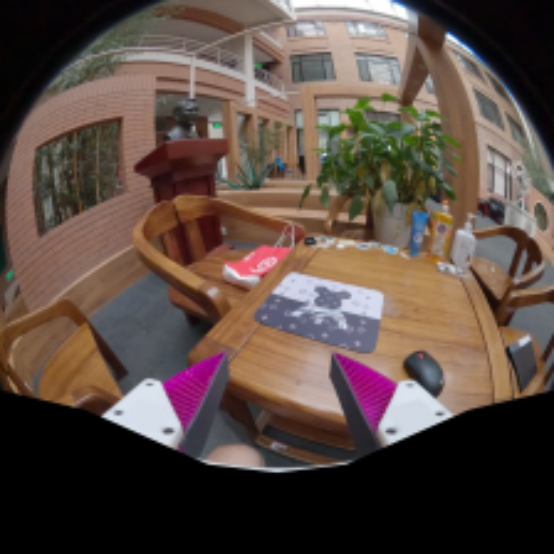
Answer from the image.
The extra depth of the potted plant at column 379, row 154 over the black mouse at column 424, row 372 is 65.3 centimeters.
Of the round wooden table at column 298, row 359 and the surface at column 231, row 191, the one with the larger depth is the surface at column 231, row 191.
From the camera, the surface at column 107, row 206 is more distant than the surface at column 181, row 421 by 130.4 centimeters.
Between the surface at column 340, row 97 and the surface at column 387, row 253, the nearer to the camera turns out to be the surface at column 387, row 253.
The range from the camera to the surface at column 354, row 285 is 53.0 centimeters.
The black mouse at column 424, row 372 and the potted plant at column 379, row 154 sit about 107.3 centimeters from each other.
